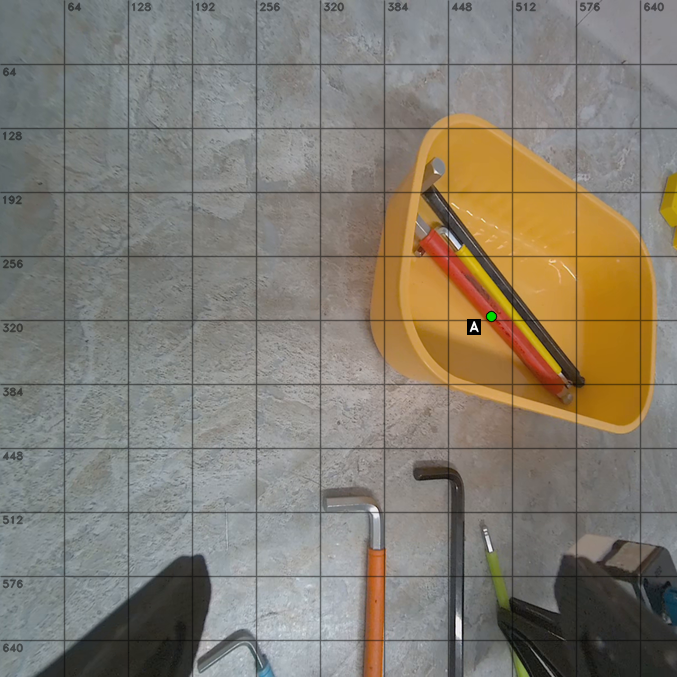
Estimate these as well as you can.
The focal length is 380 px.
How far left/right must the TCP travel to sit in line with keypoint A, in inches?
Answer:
3.4 to the right
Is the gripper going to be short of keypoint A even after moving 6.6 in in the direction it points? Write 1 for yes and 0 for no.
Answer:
1
